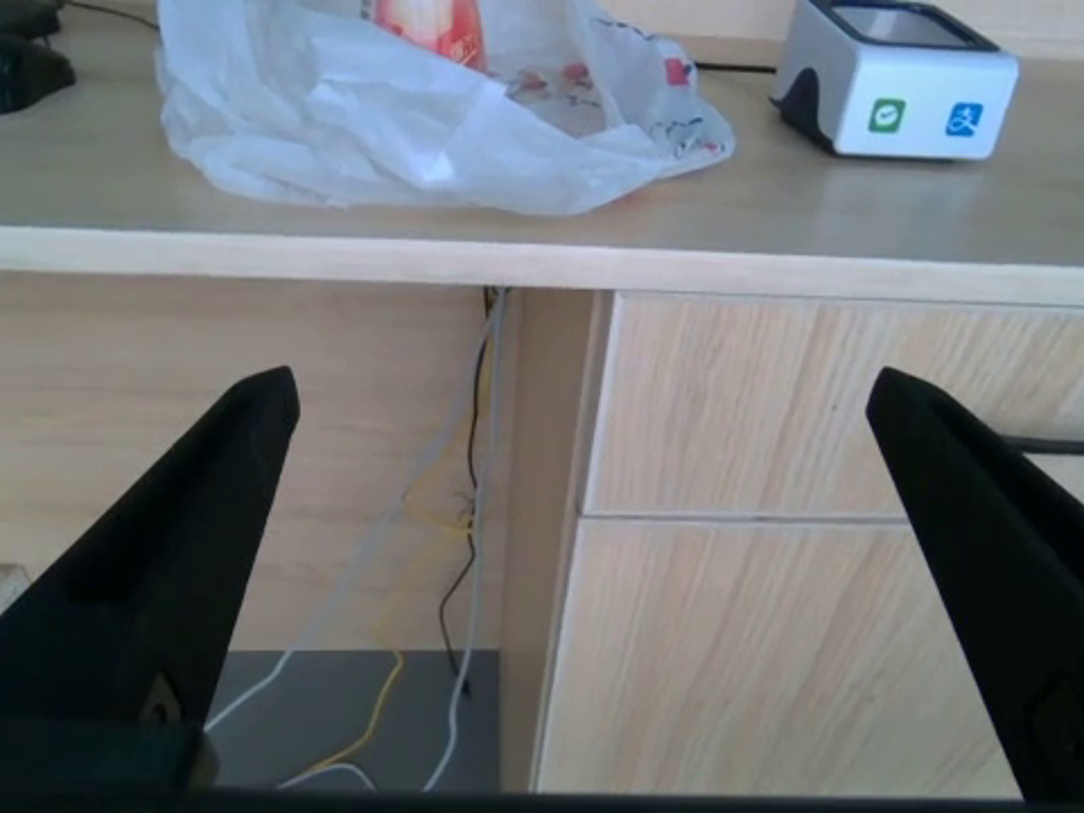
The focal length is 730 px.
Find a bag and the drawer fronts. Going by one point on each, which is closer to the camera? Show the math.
Bag: pixel (423, 125), depth ≈ 25.4 cm
Drawer fronts: pixel (832, 452), depth ≈ 40.9 cm
Depths: 25.4 < 40.9
Closer to the camera: bag
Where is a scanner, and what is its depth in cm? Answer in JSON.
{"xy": [897, 82], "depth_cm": 40.3}
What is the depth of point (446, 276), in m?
0.323
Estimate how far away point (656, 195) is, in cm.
35.8
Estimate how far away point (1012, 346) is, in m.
0.369
